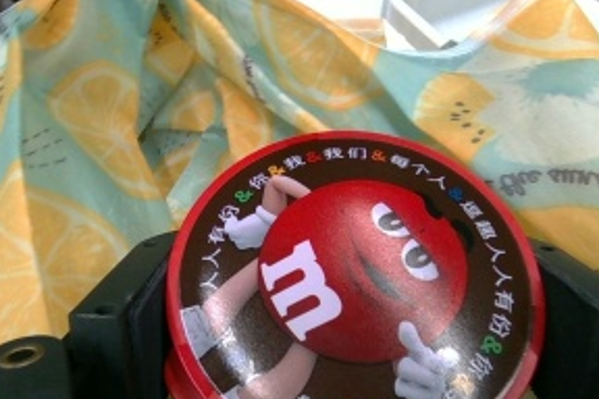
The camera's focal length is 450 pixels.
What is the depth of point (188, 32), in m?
0.148
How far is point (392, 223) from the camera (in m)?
0.071
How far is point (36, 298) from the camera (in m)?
0.094
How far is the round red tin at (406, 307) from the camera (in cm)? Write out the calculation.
Real span ≈ 5.4 cm
Edge pixels: (169, 307), (541, 307)
Apparent span = 541 − 169 = 372 px
Distance = focal length × real span / apparent span = 450 × 5.4 / 372 = 6.5 cm
